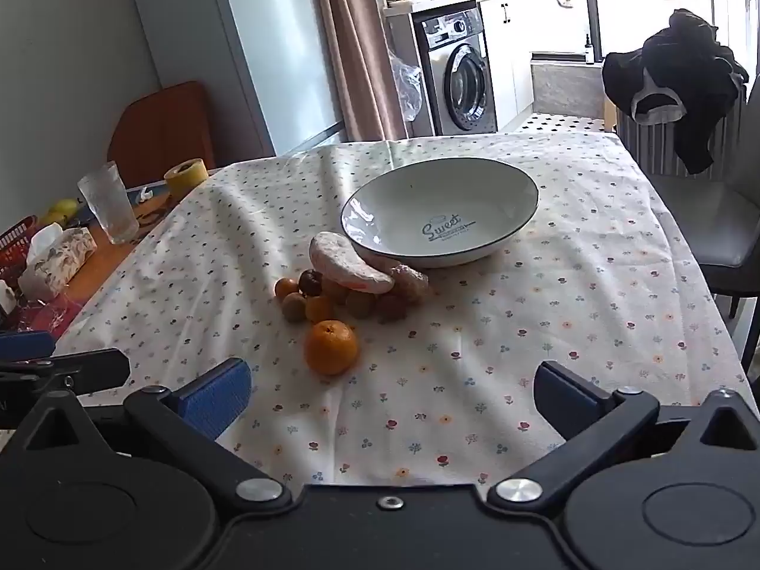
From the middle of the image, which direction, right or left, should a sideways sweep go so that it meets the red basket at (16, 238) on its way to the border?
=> Left
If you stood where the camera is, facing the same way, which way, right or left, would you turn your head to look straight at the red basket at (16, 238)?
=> Left
